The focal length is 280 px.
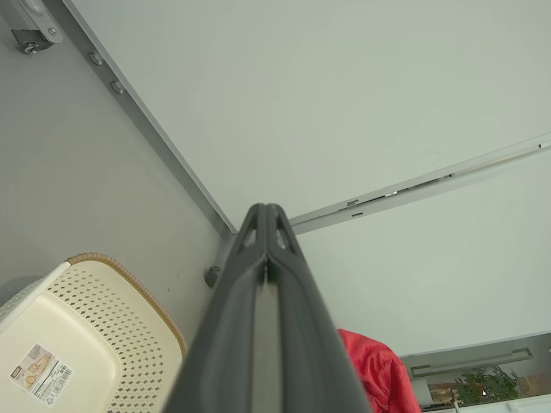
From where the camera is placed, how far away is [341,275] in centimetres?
109.0

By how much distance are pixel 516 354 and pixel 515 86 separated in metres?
4.59

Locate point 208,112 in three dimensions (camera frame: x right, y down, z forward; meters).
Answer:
(-0.176, -0.249, 0.723)

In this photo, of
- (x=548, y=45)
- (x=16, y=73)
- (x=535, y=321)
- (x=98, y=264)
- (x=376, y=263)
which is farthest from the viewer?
(x=535, y=321)

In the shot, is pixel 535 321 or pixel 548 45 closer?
pixel 548 45

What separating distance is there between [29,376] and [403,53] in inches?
36.19

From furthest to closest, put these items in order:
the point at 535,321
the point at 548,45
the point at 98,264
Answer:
the point at 535,321
the point at 548,45
the point at 98,264

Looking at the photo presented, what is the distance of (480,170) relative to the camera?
2.637ft

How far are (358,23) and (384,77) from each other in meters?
0.14

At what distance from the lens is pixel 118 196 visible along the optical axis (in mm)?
648

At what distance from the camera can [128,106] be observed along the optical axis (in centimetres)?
77.0

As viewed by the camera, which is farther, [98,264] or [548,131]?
[548,131]

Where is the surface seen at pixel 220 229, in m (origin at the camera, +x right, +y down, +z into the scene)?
(-0.201, 0.083, 1.024)

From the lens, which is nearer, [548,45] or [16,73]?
[16,73]

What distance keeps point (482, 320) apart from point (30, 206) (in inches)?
62.84

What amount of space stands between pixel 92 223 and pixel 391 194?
80.4 centimetres

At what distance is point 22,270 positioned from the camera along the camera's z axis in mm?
421

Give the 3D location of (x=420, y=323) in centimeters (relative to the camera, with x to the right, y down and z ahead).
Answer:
(63.0, 50.6, 125.2)

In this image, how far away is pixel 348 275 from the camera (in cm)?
108.8

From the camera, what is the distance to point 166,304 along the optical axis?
685mm

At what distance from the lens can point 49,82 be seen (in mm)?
557

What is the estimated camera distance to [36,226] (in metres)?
0.46

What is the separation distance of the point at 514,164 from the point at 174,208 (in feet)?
3.17
